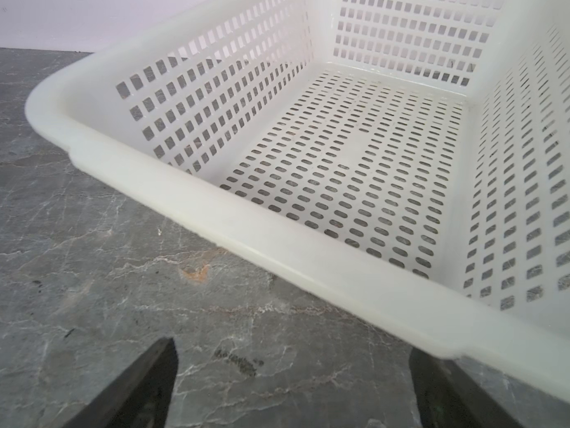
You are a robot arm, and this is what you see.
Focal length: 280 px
[INFO] the white perforated basket near (394,129) approach depth from fingertips (millimetres): 216
[INFO] the white perforated basket near (394,129) lateral side vs the fingertips: right
[INFO] Fingers up or down in cam image for the white perforated basket near (394,129): up
